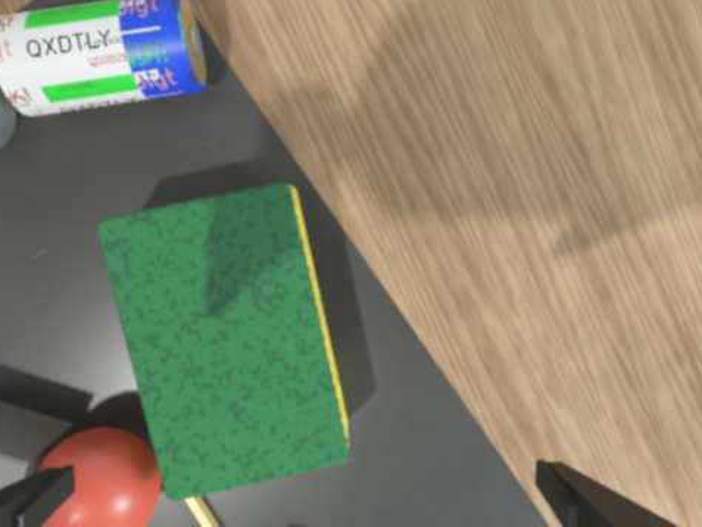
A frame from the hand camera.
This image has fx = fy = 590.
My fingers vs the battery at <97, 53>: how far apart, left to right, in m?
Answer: Left 0.071 m
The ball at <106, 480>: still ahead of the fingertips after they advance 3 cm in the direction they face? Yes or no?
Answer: Yes
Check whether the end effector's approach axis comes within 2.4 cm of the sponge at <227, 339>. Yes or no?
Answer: No
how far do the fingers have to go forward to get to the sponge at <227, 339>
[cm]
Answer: 6.8 cm
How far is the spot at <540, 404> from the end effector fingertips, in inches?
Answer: 5.6 in
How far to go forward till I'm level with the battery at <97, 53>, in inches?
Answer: 2.8 in
